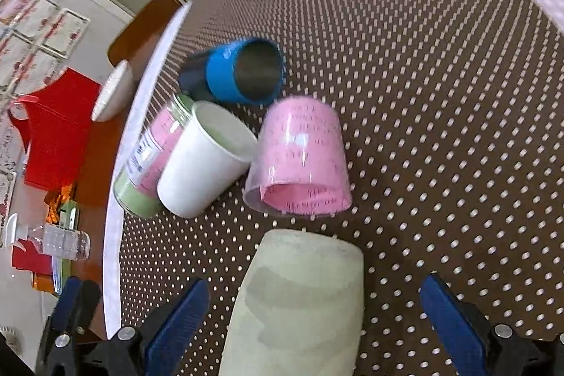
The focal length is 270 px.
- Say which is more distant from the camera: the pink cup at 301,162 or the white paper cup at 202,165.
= white paper cup
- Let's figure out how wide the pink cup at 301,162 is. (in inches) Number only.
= 2
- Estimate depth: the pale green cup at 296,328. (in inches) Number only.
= 4
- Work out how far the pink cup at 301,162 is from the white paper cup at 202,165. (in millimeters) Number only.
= 89
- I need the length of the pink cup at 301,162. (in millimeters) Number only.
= 85
